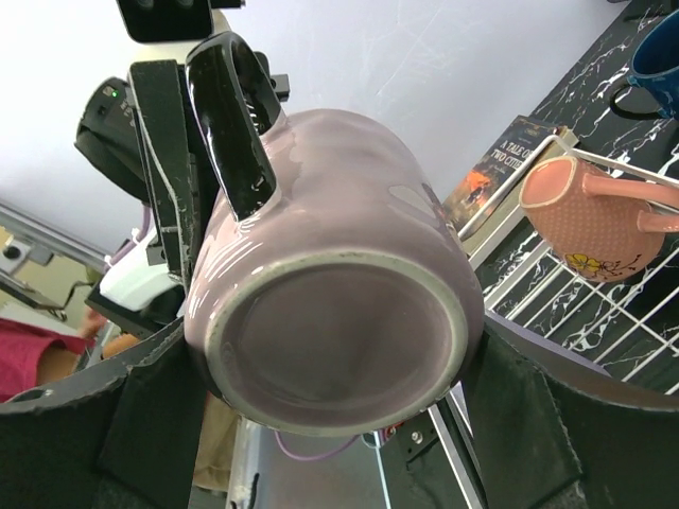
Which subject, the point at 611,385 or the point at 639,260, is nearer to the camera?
the point at 611,385

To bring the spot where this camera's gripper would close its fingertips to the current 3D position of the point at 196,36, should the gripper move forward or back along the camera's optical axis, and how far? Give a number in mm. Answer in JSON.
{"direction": "forward", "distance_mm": 63}

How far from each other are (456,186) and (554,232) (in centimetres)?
38.2

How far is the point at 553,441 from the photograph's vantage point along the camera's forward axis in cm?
7.8

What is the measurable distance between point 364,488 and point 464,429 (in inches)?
7.45

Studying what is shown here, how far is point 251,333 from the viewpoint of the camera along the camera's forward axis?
107 millimetres

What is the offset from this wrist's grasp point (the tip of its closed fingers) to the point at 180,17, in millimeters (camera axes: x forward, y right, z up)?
(54, -79, 139)

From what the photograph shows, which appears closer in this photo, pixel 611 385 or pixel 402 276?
pixel 611 385

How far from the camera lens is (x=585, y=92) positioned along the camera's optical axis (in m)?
0.588

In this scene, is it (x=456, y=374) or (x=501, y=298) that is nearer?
(x=456, y=374)

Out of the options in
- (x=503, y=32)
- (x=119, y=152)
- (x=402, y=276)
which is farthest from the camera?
(x=503, y=32)

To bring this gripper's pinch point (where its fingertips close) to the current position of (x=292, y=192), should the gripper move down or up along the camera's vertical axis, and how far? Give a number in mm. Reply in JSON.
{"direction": "up", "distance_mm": 36}

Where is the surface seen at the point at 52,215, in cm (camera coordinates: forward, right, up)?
(71.1, -50.4, 7.5)

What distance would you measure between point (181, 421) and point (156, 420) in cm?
1.5

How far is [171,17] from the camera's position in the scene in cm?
20.2

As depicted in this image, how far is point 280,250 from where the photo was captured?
0.092 metres

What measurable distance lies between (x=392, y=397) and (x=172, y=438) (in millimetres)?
59

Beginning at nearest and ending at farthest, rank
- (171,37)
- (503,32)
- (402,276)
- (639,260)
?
(402,276) < (171,37) < (639,260) < (503,32)

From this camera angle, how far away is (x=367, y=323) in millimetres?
107

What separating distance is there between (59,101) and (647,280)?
2.628 ft

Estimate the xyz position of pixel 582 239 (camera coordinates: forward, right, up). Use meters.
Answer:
(0.331, 0.192, 0.016)

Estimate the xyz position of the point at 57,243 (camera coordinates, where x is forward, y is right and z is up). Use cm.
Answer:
(72.0, -50.1, 2.7)

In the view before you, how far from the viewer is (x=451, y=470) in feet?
1.457

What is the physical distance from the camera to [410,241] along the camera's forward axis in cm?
9.5

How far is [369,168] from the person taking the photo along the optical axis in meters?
0.118

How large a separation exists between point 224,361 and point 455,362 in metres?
0.060

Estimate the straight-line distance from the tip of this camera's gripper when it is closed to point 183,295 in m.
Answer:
0.438
